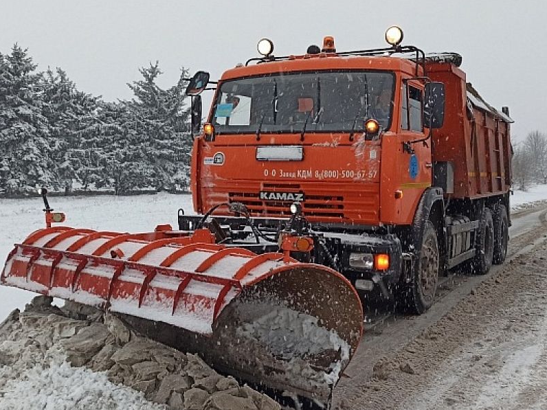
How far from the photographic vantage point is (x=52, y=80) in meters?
38.2

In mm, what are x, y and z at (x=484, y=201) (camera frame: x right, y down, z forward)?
(3437, -54, 9200)

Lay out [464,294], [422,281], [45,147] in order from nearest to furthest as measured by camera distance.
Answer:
[422,281]
[464,294]
[45,147]

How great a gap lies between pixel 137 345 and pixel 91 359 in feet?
1.02

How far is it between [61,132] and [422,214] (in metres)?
34.3

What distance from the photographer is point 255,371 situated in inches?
152

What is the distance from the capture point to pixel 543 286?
820 cm

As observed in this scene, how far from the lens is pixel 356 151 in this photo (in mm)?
5352

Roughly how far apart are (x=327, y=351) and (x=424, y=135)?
128 inches

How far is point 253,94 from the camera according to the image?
20.3 feet

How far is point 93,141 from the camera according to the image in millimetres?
36962

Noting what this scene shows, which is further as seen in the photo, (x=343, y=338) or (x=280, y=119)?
(x=280, y=119)

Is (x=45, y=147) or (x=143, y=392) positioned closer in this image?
(x=143, y=392)

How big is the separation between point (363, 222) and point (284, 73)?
188 centimetres

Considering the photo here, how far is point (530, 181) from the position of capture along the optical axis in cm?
7434

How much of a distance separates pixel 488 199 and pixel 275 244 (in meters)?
5.95

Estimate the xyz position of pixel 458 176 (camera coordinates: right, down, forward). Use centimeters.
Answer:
(239, -36, 734)

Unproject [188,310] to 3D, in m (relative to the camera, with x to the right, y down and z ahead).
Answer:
(-0.48, 0.59, 3.33)

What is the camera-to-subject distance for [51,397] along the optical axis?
362 centimetres

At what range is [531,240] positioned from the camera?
14323 mm

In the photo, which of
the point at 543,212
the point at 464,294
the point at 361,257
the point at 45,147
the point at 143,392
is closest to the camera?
the point at 143,392

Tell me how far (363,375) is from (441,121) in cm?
287
